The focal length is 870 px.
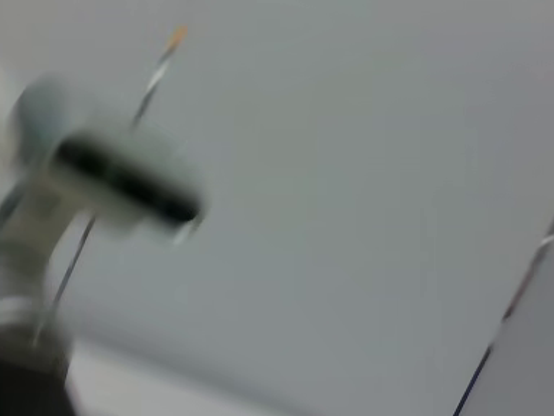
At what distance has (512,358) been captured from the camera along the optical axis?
82.7 centimetres

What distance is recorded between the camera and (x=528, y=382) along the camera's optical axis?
2.601 feet

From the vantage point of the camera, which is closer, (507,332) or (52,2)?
(52,2)

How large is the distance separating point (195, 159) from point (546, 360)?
361 millimetres

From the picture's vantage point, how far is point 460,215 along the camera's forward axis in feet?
2.729

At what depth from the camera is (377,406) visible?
34.33 inches

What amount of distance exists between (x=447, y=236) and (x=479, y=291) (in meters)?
0.066

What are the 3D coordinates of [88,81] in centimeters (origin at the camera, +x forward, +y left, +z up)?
(76.0, 16.3, 11.0)

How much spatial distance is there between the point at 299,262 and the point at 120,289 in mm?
168

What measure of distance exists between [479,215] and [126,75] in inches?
13.98

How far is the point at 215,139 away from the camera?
787mm

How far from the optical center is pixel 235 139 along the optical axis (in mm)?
789

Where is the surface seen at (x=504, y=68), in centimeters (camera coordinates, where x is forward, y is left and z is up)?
(79.9, -20.9, 12.8)

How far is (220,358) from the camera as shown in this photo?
842mm

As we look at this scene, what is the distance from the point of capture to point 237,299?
0.829 m

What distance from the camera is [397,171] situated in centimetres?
81.3

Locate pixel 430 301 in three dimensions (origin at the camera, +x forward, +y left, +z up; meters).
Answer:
(0.851, -0.150, -0.091)

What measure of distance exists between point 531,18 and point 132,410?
19.33 inches

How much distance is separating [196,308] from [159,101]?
0.198 metres
